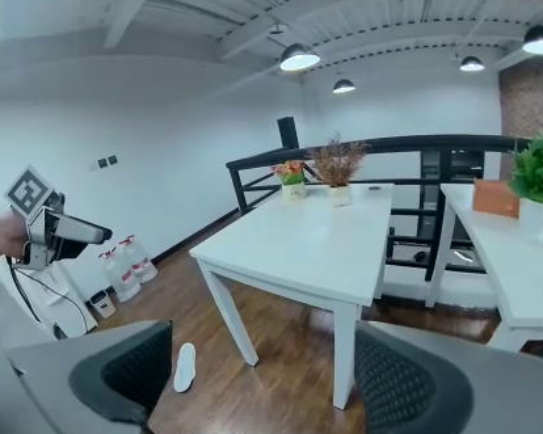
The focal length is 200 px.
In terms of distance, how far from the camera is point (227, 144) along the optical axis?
3.38 metres

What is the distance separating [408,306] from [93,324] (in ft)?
8.69

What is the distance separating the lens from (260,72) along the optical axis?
3.99 metres

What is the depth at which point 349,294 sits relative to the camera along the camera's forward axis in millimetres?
366

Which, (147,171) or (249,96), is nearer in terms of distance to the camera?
(147,171)

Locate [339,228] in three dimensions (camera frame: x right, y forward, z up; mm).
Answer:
(220, 627, -37)

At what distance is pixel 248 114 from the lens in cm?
377.5

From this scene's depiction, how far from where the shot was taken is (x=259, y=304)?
1.41 metres

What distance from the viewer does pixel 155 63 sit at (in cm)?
210.5

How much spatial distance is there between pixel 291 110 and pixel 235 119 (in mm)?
2392

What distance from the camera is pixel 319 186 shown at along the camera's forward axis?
45.00 inches

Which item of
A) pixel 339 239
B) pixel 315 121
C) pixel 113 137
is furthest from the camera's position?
pixel 315 121

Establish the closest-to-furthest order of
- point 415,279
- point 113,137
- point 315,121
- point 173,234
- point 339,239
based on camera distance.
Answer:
point 339,239 → point 415,279 → point 113,137 → point 173,234 → point 315,121

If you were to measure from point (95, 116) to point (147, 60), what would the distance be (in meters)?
1.07

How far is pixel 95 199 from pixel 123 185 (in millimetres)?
380

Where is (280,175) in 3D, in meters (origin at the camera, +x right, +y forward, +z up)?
(0.044, 1.011, 0.217)

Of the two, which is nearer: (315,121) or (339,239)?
(339,239)

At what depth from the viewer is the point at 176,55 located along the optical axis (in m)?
2.31

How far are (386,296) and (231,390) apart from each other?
115.7 centimetres

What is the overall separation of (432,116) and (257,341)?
6.36 meters

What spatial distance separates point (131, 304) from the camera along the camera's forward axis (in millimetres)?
1629

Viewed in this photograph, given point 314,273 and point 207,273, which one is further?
point 207,273

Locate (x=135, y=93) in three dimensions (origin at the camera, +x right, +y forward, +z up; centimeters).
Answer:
(-169.9, 199.3, 159.0)
